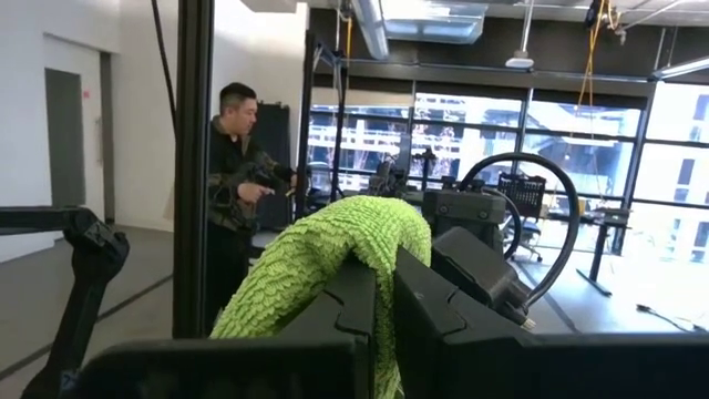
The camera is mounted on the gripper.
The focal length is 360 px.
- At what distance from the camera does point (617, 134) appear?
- 4.33m from the camera.
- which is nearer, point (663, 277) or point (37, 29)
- Should be point (37, 29).
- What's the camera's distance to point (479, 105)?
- I'd estimate 4.63m.
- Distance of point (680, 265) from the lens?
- Roughly 4.47m.
